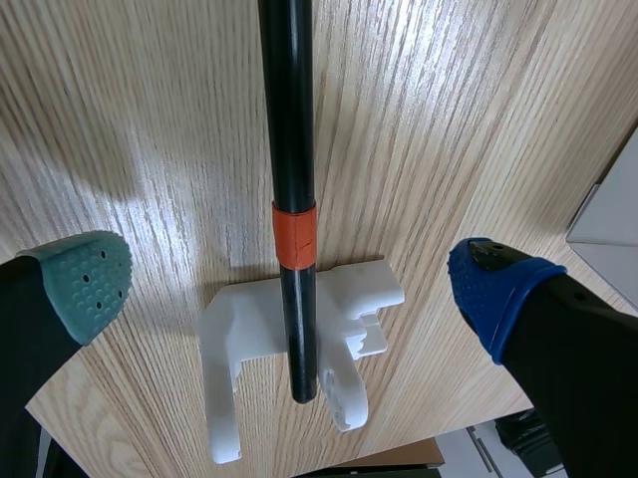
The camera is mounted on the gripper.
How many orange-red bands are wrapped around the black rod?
There is one orange-red band on the rod.
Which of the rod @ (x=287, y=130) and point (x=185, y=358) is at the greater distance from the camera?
point (x=185, y=358)
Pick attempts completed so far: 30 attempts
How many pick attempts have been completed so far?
30 attempts
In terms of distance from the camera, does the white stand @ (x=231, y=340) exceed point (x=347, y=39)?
Yes.
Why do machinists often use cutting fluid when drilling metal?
It cools and lubricates the drill bit, which helps it cut cleanly and last longer.
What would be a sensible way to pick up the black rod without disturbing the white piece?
Grip the rod gently across its sides and lift it straight up, clear of the white piece.
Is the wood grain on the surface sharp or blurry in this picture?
Sharp
